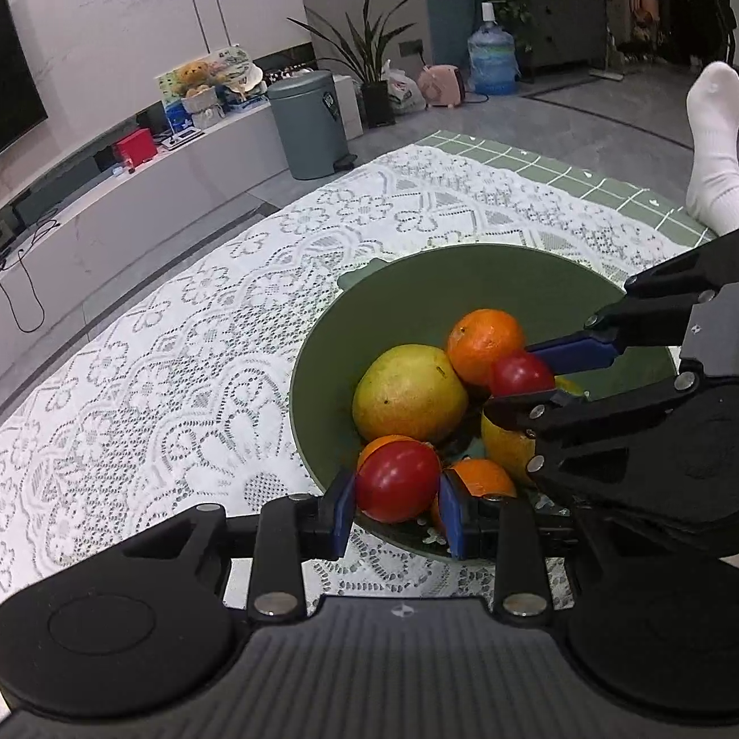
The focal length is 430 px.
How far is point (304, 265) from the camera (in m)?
0.415
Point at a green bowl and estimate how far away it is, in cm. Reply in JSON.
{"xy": [414, 298], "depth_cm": 26.9}
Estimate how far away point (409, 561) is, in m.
0.226
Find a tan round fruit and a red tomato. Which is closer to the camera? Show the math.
Tan round fruit: at (410, 393), depth ≈ 22.9 cm
Red tomato: at (398, 481), depth ≈ 13.8 cm
Compare the depths: 13.8 < 22.9
Answer: red tomato
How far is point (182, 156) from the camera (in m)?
1.257
